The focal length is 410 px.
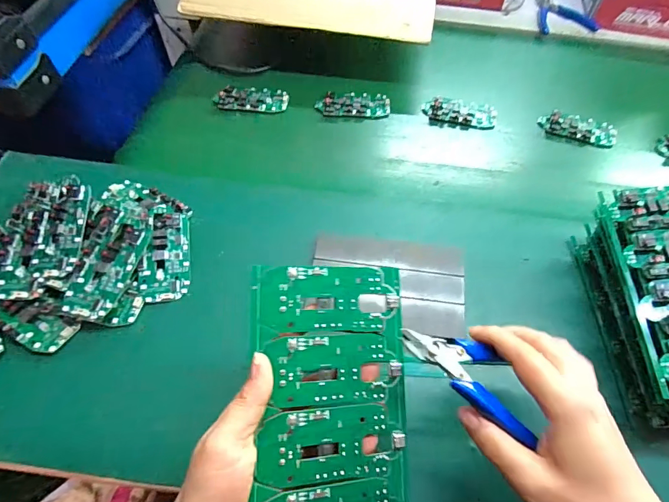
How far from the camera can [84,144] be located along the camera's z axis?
65.2 centimetres

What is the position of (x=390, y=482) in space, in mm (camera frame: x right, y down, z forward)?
(40, 159, 277)

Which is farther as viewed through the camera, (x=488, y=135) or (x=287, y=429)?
(x=488, y=135)

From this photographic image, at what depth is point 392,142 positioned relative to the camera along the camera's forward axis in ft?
1.680

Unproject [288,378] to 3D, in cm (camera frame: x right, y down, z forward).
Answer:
(-3.0, 8.4, 27.1)

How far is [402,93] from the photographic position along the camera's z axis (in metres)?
0.667

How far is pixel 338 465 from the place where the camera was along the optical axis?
270mm

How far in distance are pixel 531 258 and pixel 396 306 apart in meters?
0.199

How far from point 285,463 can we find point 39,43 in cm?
53.6

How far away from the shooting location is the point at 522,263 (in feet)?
1.342

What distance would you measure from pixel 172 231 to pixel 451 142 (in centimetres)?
34.8

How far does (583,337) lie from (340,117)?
14.92 inches

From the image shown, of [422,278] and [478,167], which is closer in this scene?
[422,278]

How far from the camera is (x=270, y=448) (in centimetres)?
26.0

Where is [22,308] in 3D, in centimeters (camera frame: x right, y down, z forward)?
(-27.2, 5.0, 37.7)

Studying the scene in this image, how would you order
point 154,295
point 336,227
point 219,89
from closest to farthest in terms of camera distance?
point 154,295 → point 336,227 → point 219,89

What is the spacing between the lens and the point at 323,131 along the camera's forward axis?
522 millimetres

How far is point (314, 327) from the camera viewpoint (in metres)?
0.282

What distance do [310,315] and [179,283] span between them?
171mm

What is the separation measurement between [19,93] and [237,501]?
1.680 feet

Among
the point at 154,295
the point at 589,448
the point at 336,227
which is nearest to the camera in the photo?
the point at 589,448

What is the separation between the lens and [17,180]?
1.538 feet
